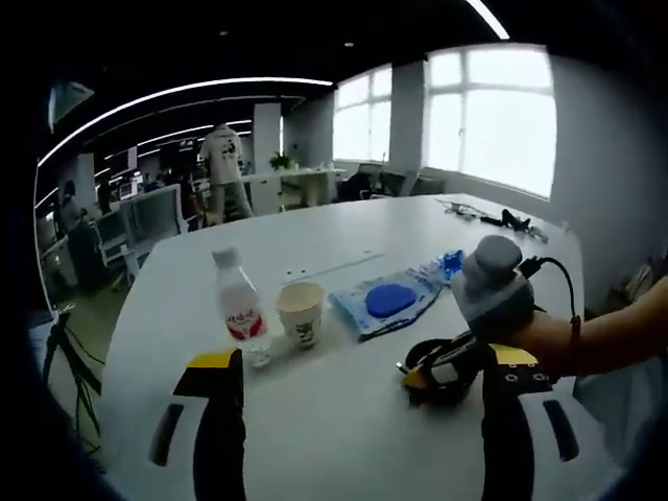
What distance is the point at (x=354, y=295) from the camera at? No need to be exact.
Estimated at 42 centimetres.
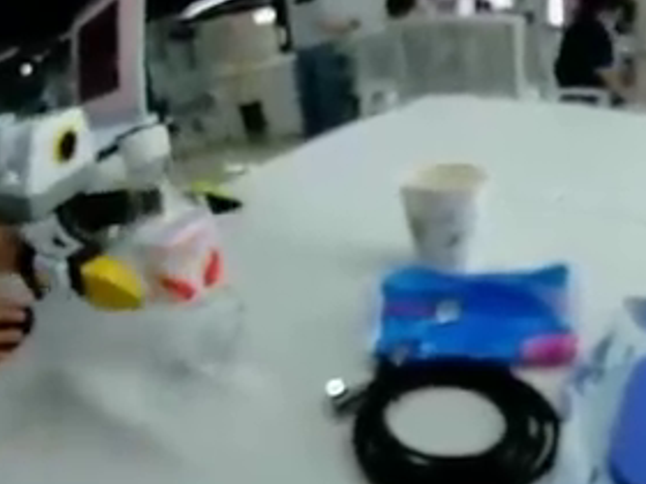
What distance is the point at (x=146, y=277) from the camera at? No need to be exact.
Estimated at 29 centimetres.
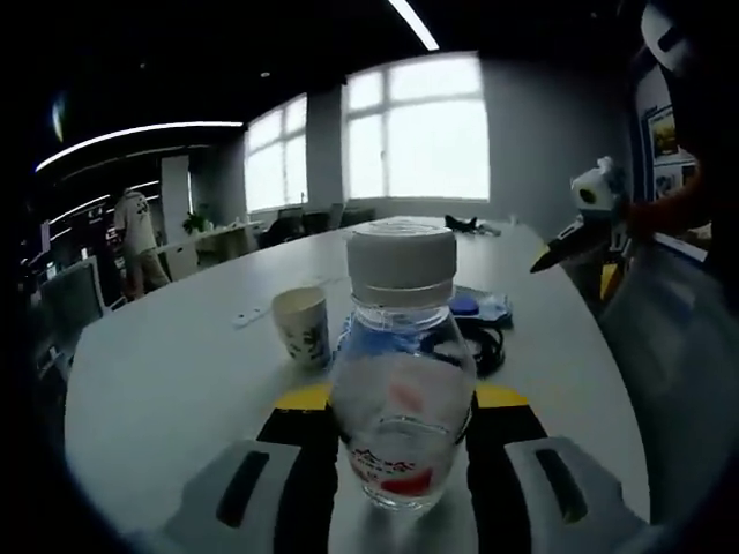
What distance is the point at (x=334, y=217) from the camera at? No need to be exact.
Estimated at 199 centimetres.
